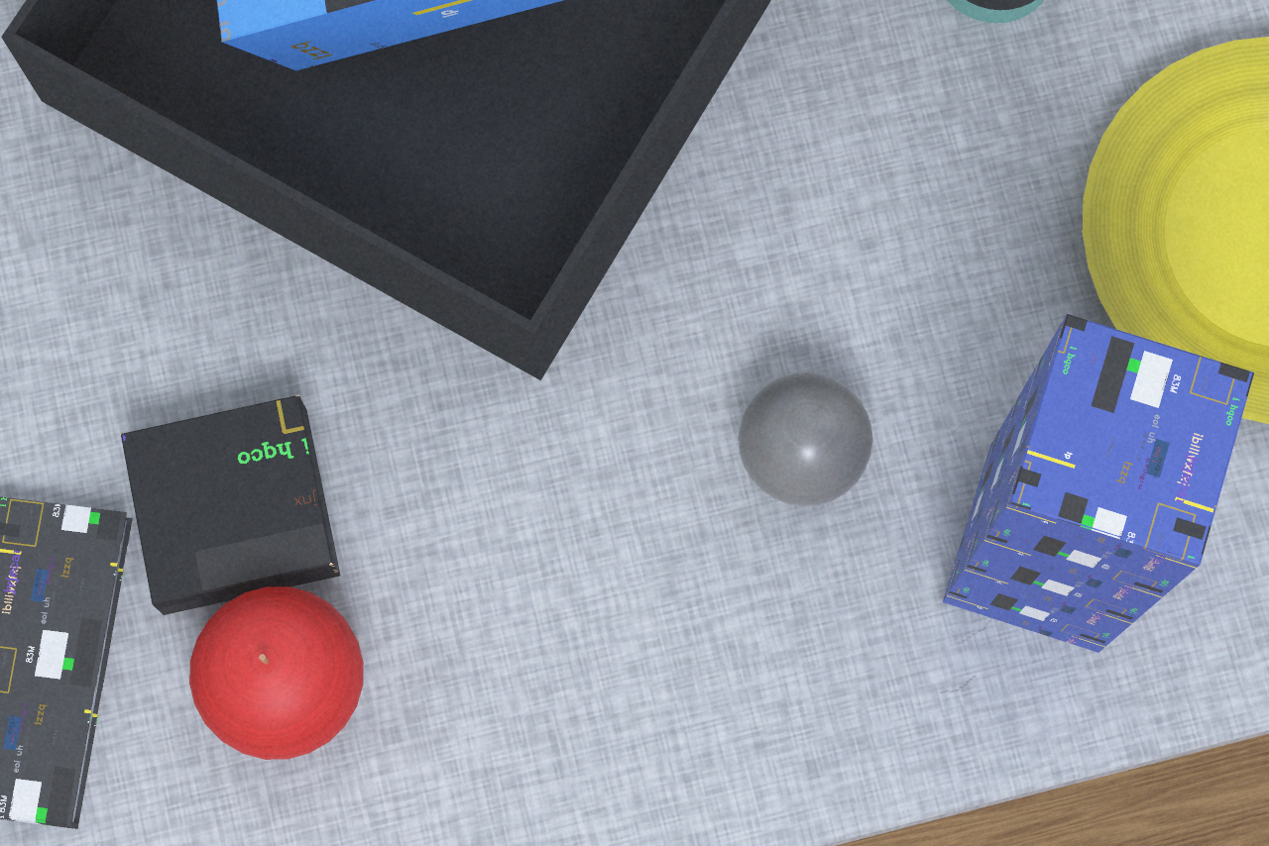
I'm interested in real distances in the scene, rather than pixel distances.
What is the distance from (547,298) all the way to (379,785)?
0.713 ft

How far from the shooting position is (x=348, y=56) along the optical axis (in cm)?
112.8

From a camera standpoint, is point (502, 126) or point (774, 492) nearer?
point (774, 492)

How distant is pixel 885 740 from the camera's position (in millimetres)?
1078

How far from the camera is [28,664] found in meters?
1.072

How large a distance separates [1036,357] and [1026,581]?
0.149 meters

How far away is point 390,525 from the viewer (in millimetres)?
1100

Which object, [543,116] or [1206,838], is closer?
[543,116]

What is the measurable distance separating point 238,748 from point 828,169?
0.363 metres

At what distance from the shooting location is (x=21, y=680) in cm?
107.0

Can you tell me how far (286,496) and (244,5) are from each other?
0.682 feet

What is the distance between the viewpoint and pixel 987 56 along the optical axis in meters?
1.151

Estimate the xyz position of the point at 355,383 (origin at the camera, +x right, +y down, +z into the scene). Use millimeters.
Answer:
(-122, -17, 1115)

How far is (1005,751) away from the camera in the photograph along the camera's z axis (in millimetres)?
1076

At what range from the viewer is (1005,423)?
105.2 centimetres

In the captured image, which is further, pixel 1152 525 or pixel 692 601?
pixel 692 601

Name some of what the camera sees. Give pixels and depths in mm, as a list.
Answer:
- box (1098, 484): 896 mm

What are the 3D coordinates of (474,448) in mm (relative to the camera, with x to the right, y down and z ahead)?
(-69, 11, 1108)
